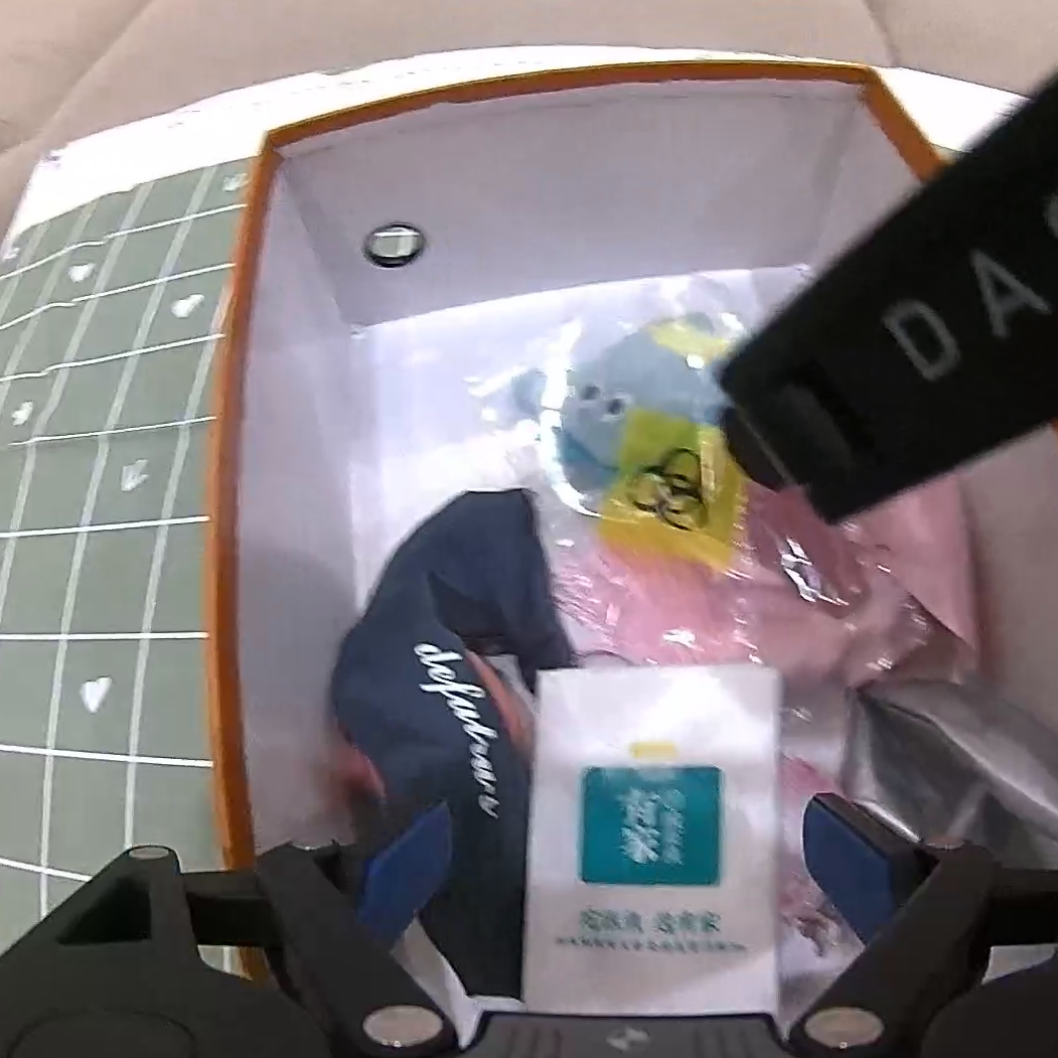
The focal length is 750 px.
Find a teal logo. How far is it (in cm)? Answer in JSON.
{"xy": [653, 822], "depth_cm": 19.5}
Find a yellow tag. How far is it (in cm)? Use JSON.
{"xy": [675, 495], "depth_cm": 24.0}
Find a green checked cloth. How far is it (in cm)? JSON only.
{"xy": [32, 728], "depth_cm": 24.0}
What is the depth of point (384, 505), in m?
0.27
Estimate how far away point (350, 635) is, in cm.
21.8
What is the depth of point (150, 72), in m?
0.39
